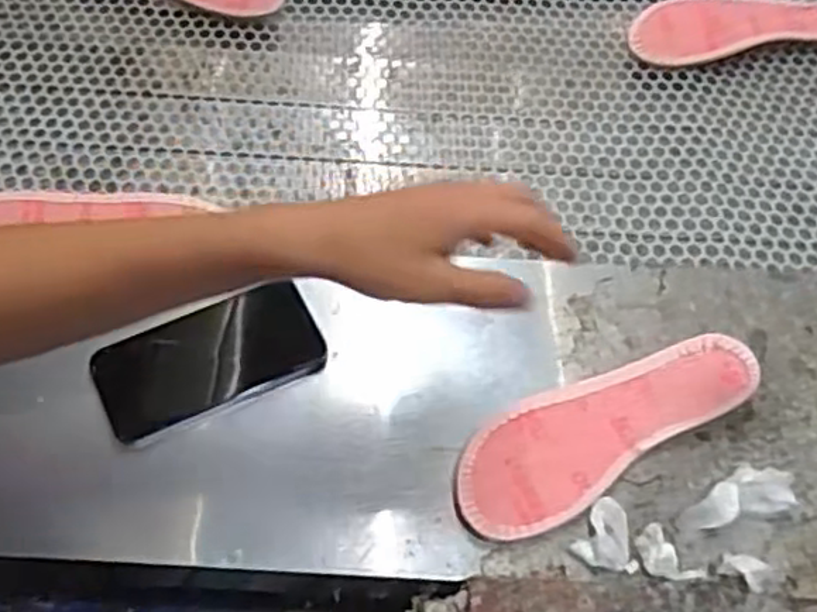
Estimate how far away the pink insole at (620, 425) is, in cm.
61.9
